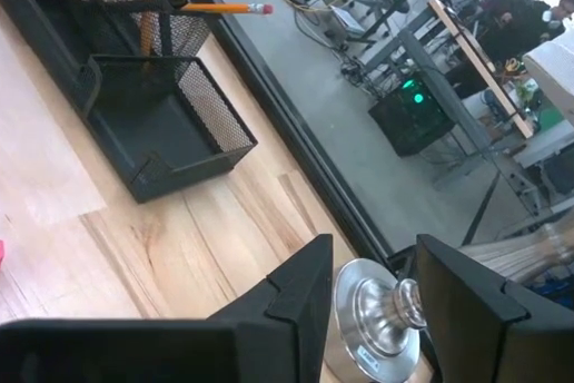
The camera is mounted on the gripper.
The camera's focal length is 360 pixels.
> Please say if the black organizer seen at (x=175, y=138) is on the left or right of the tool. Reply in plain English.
Compared with the jaws, the black organizer seen at (x=175, y=138) is off to the left.
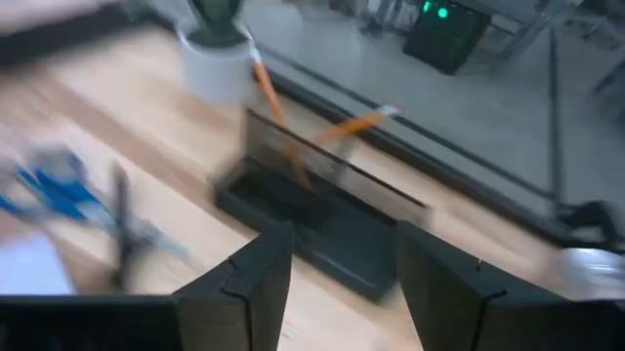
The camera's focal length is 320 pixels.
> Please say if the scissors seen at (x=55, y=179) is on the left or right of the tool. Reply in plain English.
Compared with the jaws, the scissors seen at (x=55, y=179) is off to the left.
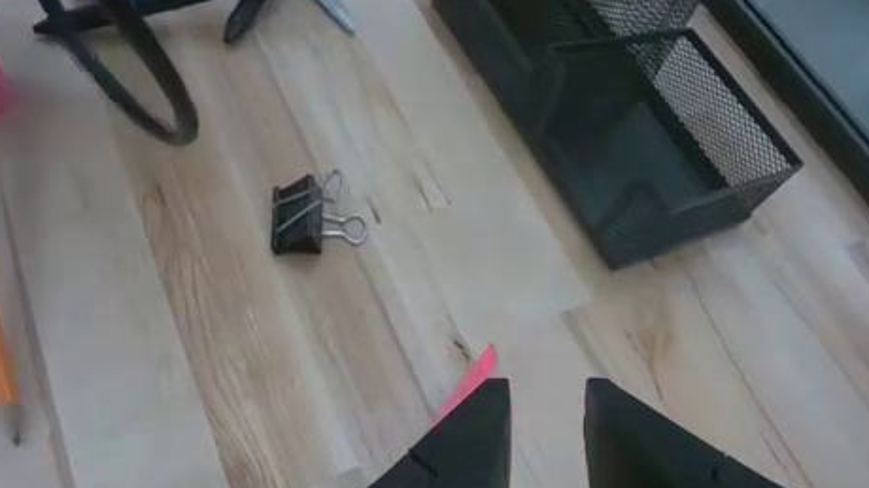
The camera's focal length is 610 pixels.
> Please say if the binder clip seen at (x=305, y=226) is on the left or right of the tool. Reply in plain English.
Compared with the jaws, the binder clip seen at (x=305, y=226) is off to the left.
